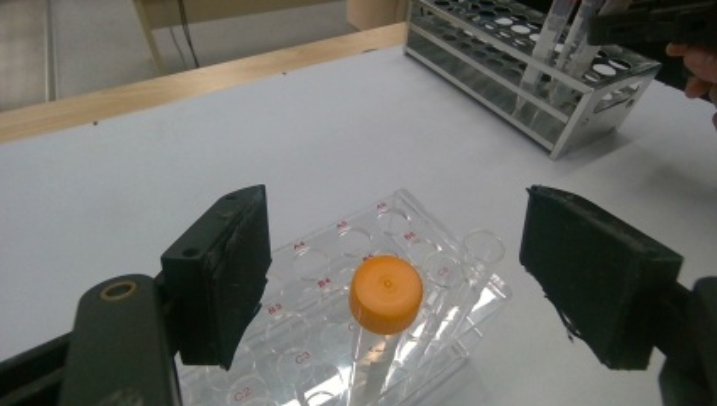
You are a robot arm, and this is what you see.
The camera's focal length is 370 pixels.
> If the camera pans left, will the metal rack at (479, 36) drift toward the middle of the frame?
No
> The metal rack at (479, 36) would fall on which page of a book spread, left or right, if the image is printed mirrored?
Left
